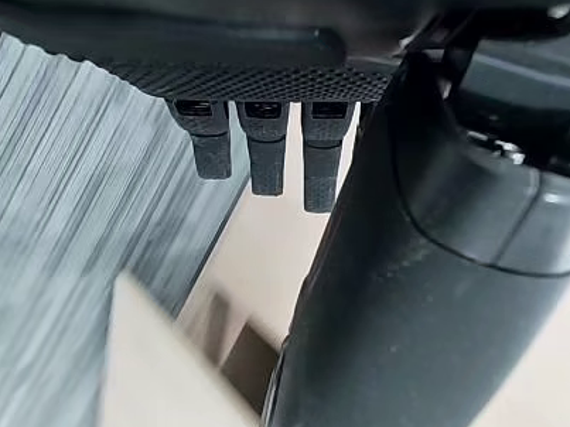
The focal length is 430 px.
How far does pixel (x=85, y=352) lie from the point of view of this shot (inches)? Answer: 32.2 in.
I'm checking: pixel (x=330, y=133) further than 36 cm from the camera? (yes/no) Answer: No.
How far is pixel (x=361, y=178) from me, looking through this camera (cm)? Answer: 6.2 cm.
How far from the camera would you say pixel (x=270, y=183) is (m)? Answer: 0.188 m.
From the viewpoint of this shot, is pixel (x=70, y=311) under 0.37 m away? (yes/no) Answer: No.
